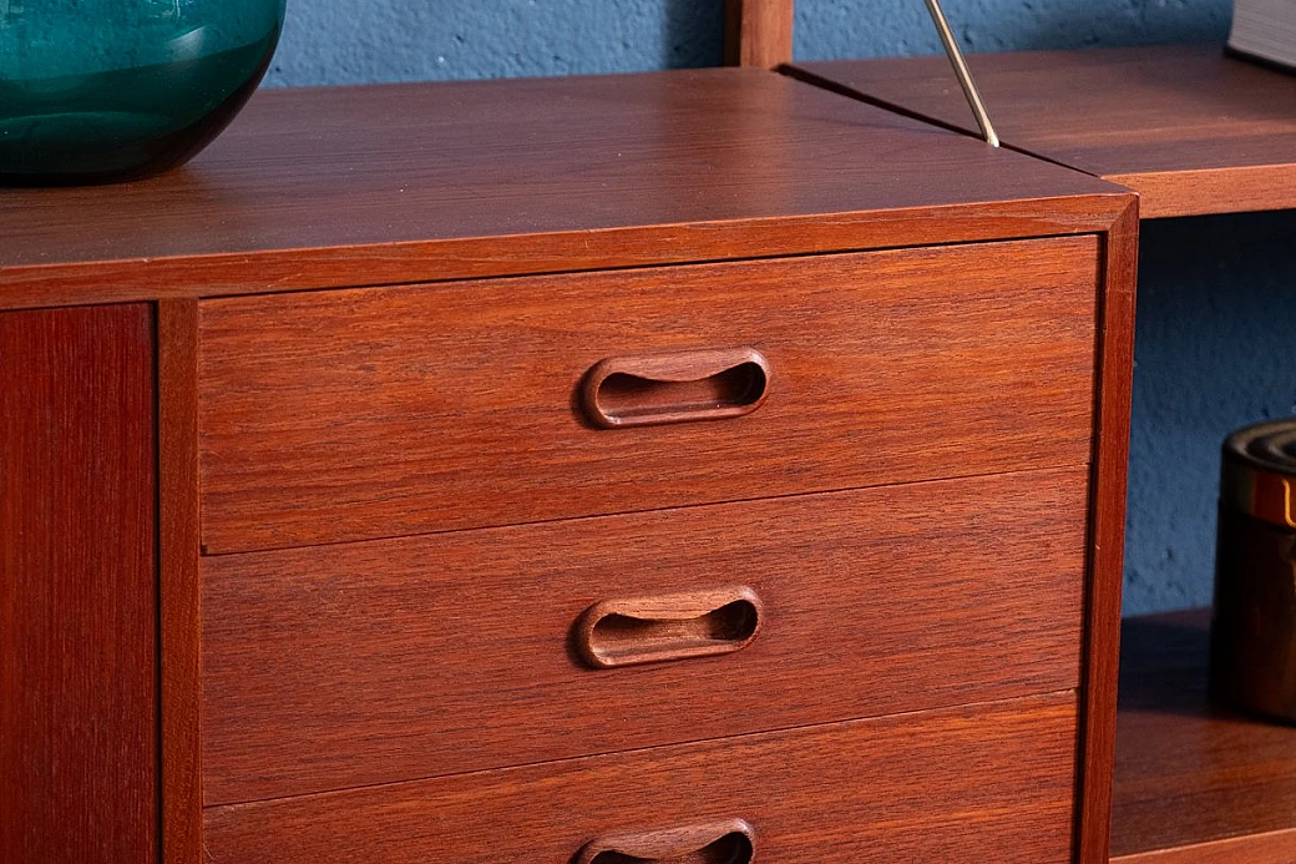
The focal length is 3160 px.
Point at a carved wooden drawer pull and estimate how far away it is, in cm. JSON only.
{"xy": [676, 387], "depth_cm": 124.2}
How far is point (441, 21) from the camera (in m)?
1.54
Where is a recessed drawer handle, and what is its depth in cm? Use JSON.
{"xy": [668, 626], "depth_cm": 127.3}
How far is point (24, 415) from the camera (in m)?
1.14
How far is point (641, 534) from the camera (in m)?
1.25
